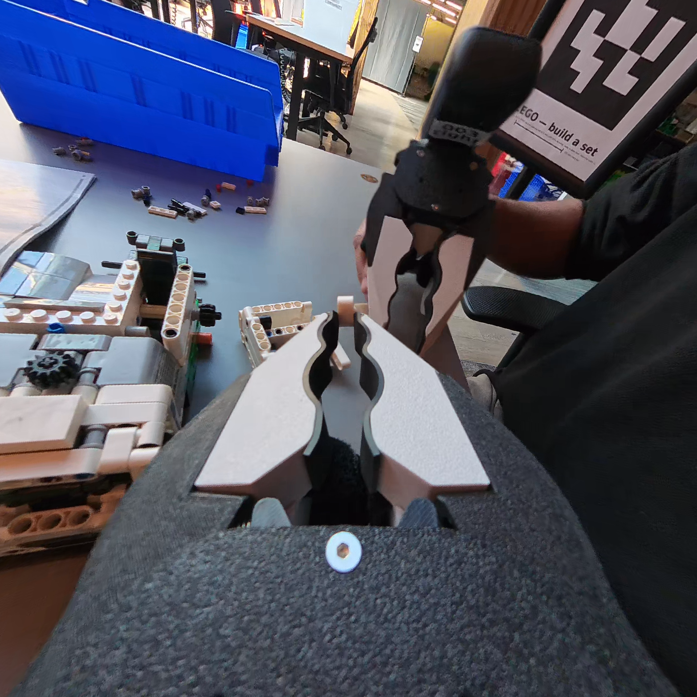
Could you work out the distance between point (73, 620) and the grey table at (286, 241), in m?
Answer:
~0.324 m.
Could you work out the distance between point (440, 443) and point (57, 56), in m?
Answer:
~0.488 m.
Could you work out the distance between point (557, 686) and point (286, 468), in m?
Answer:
~0.053 m.
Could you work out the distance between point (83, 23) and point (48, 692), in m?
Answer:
~0.687 m.
